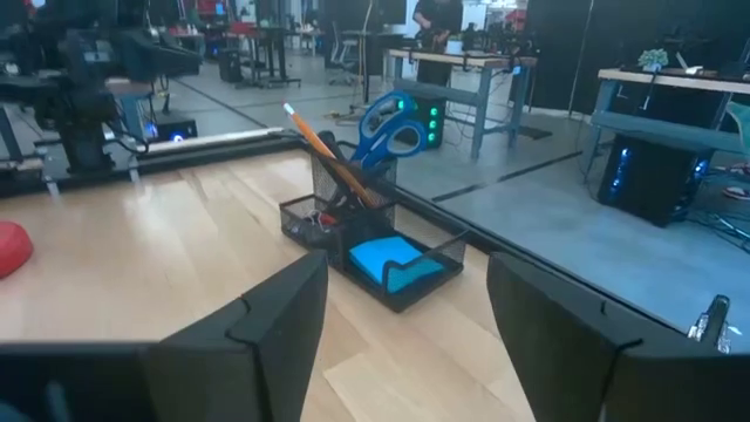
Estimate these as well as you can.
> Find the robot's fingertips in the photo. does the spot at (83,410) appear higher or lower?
The spot at (83,410) is lower in the photo.
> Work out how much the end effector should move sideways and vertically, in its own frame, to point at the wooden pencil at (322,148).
The gripper should go 2.8 inches to the left and 1.4 inches down.
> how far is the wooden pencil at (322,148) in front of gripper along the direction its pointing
14.1 inches in the pointing direction.
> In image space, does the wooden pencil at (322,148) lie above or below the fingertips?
The wooden pencil at (322,148) appears above the fingertips in the frame.
